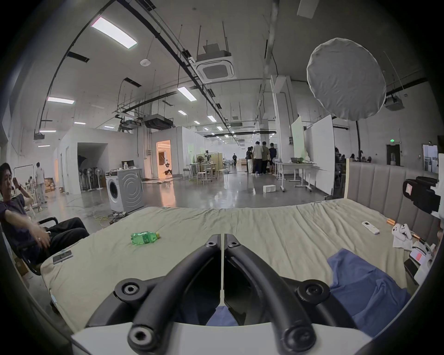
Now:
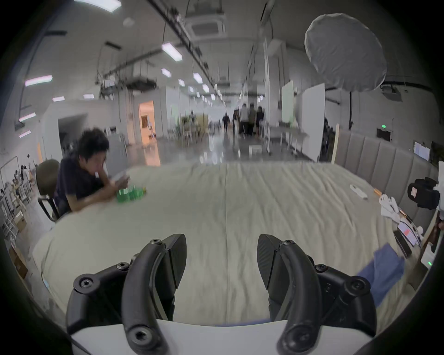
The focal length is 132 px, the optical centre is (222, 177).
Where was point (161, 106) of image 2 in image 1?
[178, 145]
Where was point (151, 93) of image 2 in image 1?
[168, 132]
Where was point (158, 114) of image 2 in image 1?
[175, 152]
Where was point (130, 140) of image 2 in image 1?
[146, 175]
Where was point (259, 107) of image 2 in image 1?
[271, 143]
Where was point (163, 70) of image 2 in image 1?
[179, 110]
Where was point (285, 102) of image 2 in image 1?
[295, 137]
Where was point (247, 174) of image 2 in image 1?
[258, 222]
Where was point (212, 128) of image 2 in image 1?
[226, 166]
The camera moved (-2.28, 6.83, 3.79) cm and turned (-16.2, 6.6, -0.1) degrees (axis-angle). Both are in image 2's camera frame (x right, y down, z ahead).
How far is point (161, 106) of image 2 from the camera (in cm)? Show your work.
In image 1: (178, 145)
Lens distortion: too large to triangulate
Depth ~ 592.6 cm
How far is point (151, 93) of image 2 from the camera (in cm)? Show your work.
In image 1: (168, 132)
Lens distortion: too large to triangulate
Depth ~ 562.4 cm
